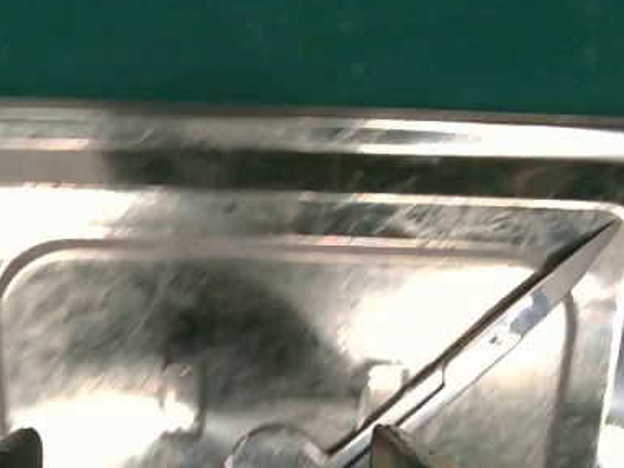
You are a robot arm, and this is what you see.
- What lateral offset separates the small shiny rectangular steel tray at pixel x=140, y=283 from the gripper's fingertips (centimeters)?
= left by 2.1
- Tool tip moves 7 cm along its heading. Still short of the small shiny rectangular steel tray at pixel x=140, y=283 afterwards?
= Nope.
- The scissors at pixel x=423, y=396, relative to the gripper: left side or right side?
= right
- From the tips of the fingers, how far forward along the approach axis is the scissors at pixel x=423, y=396 (centimeters)?
= 3.3
